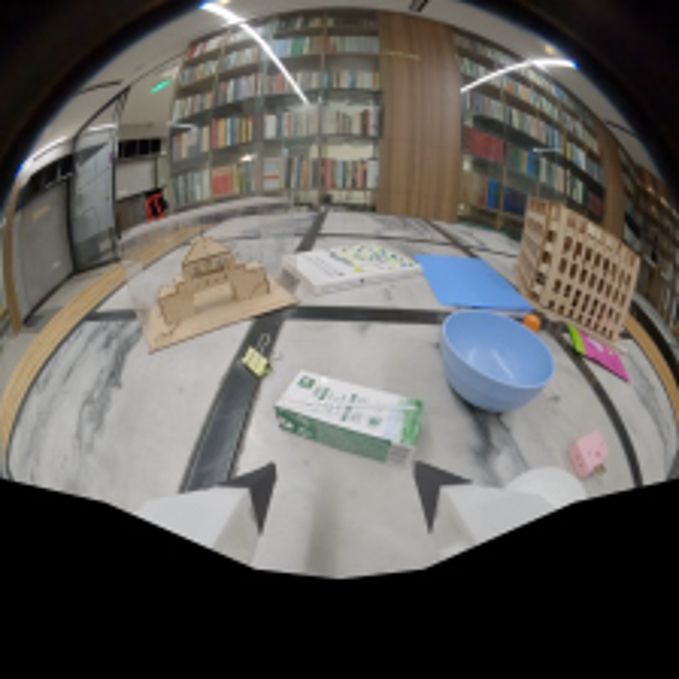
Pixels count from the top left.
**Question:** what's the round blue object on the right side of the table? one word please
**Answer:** bowl

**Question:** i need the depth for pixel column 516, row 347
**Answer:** approx. 30 cm

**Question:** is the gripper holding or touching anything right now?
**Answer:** no, nothing

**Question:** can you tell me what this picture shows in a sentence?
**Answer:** an open gripper over a marbled table with a green and white box, a blue bowl, wooden models and a few other small items, with full bookshelves in the background.

